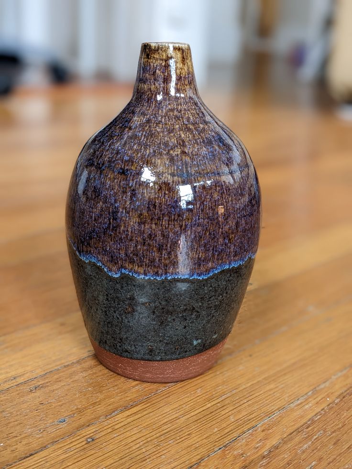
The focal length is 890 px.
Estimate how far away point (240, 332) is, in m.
0.541
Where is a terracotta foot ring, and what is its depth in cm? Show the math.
Location: (159, 367)
Opposite edges: (104, 365), (214, 363)
Apparent size = sqrt((214 - 104)^2 + (365 - 363)^2) = 110 px
Real size ≈ 5.9 cm
Distance from the camera = focal length * real size / apparent size = 890 * 5.9 / 110 = 47.7 cm
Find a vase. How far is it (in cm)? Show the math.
Location: (161, 226)
Opposite edges: (157, 382), (169, 45)
Apparent size = sqrt((169 - 157)^2 + (382 - 45)^2) = 337 px
Real size ≈ 16.6 cm
Distance from the camera = focal length * real size / apparent size = 890 * 16.6 / 337 = 43.8 cm
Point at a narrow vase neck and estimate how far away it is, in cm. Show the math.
Location: (165, 71)
Opposite edges: (138, 69), (193, 75)
Apparent size = sqrt((193 - 138)^2 + (75 - 69)^2) = 55 px
Real size ≈ 2.8 cm
Distance from the camera = focal length * real size / apparent size = 890 * 2.8 / 55 = 45.3 cm
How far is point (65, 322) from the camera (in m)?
0.546
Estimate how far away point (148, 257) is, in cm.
42.9
